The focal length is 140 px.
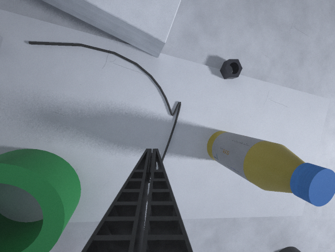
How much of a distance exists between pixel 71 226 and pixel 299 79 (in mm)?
439

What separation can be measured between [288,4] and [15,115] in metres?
0.430

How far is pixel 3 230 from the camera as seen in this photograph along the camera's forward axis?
0.532 feet

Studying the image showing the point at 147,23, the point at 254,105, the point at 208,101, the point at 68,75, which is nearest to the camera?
the point at 147,23

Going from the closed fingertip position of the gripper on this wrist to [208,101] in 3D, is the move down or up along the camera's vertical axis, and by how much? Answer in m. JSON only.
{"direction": "up", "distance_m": 0.059}

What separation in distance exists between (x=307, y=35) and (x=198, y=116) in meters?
0.252

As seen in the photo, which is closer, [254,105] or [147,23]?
[147,23]

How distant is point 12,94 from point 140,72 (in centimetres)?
14.6

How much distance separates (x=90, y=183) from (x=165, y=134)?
121mm

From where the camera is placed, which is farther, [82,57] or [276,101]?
[276,101]

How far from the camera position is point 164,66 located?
0.200 meters

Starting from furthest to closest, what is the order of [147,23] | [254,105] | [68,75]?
[254,105]
[68,75]
[147,23]

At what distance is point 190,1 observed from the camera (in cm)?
20.1

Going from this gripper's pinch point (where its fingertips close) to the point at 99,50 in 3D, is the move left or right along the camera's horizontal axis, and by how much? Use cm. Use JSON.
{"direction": "left", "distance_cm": 7.3}

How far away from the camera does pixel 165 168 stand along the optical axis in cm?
21.7

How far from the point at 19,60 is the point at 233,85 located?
279mm

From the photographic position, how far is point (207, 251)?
0.255 meters

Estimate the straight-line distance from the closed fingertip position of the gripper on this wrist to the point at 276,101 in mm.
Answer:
255

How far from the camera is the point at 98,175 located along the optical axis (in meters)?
0.195

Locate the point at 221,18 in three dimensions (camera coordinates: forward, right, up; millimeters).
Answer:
(215, 81, 160)

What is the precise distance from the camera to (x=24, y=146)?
0.171 m

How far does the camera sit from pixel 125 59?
18.5 centimetres

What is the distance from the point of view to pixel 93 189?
195 mm

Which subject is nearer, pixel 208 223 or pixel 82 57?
pixel 82 57

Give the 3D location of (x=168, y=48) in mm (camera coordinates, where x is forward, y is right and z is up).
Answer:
(201, 1, 109)

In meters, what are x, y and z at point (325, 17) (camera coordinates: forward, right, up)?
(0.262, 0.287, 0.197)

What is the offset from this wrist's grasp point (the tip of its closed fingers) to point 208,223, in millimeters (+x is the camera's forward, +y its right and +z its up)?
(136, 82, -147)
